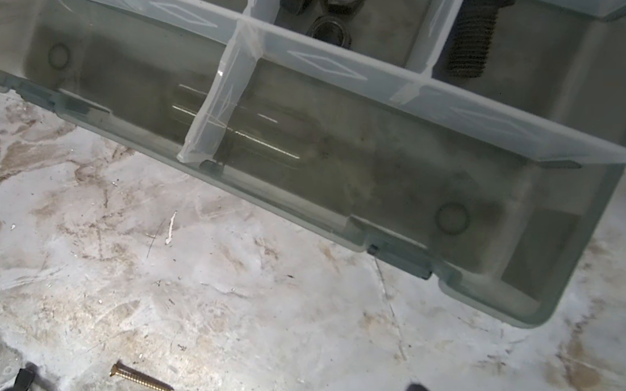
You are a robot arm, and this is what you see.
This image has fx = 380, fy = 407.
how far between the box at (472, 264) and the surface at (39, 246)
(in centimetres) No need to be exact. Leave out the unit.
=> 25
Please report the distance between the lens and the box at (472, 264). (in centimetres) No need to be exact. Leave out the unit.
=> 22
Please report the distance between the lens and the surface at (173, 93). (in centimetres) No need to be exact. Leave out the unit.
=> 21
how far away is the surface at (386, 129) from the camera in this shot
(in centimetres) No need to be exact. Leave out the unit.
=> 22
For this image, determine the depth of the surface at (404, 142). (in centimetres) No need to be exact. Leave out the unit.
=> 22
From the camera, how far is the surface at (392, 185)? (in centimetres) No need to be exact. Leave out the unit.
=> 22
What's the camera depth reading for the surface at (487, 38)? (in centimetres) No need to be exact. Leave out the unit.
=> 20
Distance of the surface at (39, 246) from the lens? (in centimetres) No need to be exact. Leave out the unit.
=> 21
